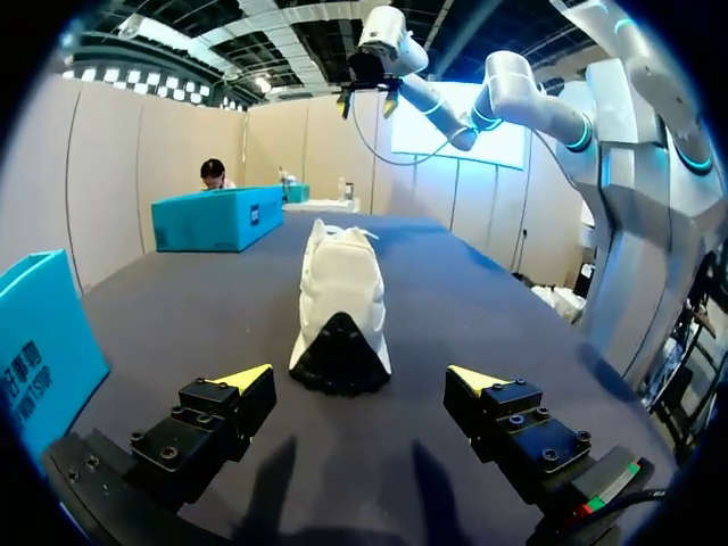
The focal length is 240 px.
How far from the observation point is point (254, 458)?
0.119m

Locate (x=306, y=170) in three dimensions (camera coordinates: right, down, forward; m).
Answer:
(-0.586, -1.158, 2.337)

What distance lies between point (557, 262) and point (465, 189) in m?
1.422

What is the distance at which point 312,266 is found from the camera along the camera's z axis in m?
0.171

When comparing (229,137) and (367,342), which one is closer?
(367,342)

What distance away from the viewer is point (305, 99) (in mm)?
2035

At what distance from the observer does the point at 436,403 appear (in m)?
0.181

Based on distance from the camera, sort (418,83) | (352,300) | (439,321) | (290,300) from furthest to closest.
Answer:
(418,83) → (290,300) → (439,321) → (352,300)

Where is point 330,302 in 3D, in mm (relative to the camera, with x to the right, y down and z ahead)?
(-22, 17, 170)

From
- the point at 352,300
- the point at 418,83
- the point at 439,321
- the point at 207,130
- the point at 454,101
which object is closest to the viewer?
the point at 352,300

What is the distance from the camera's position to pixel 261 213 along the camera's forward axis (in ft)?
2.035

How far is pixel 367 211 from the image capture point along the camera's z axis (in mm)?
2368

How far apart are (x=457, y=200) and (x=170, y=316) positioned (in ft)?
7.715

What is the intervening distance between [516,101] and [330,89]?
5.630 meters

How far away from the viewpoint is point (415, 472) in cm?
12.1

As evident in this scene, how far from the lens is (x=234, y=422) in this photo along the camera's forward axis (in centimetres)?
6.3

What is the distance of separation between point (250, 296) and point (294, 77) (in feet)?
20.240

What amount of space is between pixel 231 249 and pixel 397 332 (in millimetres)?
441

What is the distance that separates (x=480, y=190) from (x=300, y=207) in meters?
1.674

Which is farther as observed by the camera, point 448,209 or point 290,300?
point 448,209

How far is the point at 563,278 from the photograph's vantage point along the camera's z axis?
2.128m

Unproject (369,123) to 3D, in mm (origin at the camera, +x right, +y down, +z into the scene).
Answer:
(75, -1532, 2022)

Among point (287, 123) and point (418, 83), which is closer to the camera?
point (418, 83)
